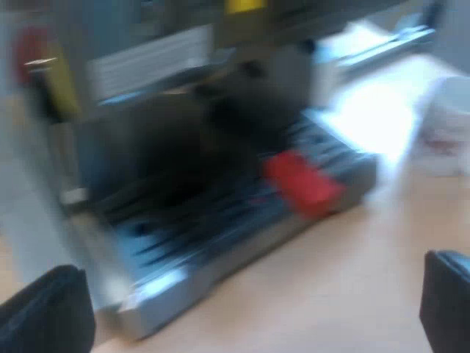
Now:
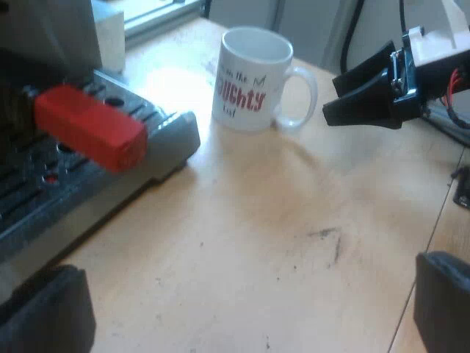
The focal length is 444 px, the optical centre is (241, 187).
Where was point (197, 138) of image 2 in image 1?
[379, 179]
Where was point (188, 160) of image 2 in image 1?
[368, 196]
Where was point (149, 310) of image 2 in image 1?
[311, 319]
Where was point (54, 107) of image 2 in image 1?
[274, 170]
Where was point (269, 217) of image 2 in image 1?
hidden
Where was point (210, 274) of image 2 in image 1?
[367, 303]
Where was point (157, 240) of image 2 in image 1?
[327, 263]
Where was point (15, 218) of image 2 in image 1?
[228, 224]
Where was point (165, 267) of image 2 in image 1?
[330, 287]
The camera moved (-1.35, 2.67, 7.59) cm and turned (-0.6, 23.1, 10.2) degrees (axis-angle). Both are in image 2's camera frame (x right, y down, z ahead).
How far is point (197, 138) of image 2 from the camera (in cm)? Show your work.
Match in image 1: (379, 179)
Lens distortion: small
Without the rotation = (379, 179) rotated by (0.6, -23.1, -10.2) degrees = (193, 167)
Parallax in y = 167 - 138 = 29 px
Pixels from centre = 167 - 187 = -20 px
Depth = (focal length · move down - pixels from centre · move ahead) / parallax = (444 · 2.67 - (-20) · 7.59) / 29 = (1185.48 - (-151.8)) / 29 = 1337.28 / 29 = 46.1 cm
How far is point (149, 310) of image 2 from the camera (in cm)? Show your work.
Match in image 1: (311, 319)
Lens distortion: small
Without the rotation = (311, 319) rotated by (0.6, -23.1, -10.2) degrees = (153, 317)
Parallax in y = 317 - 310 = 7 px, too small to triangulate
Depth by eye ≈ 33.8 cm
